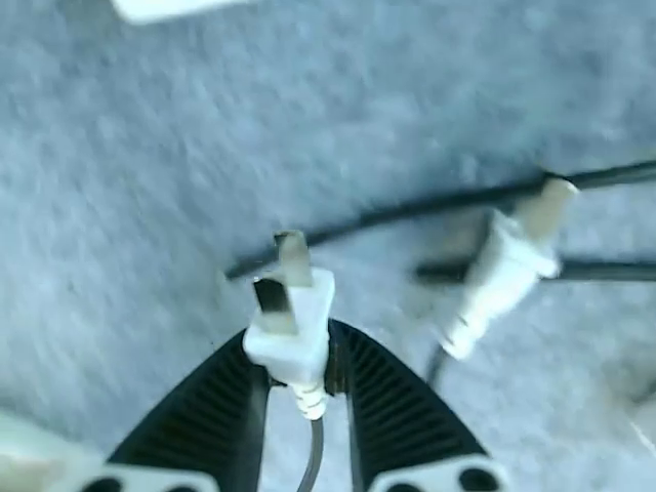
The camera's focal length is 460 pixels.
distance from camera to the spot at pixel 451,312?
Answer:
The camera is 14.2 cm from the spot at pixel 451,312.
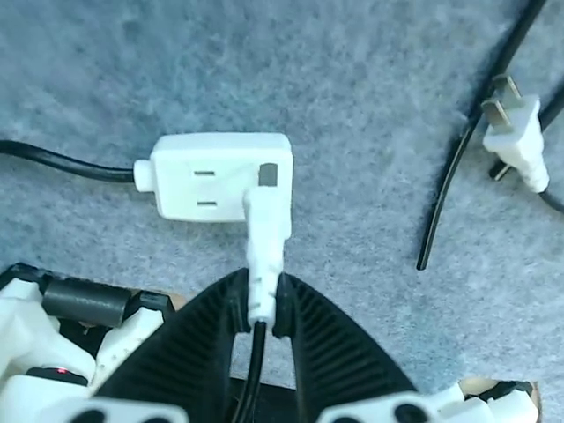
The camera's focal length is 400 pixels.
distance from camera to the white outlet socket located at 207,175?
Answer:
The camera is 13.8 cm from the white outlet socket located at 207,175.
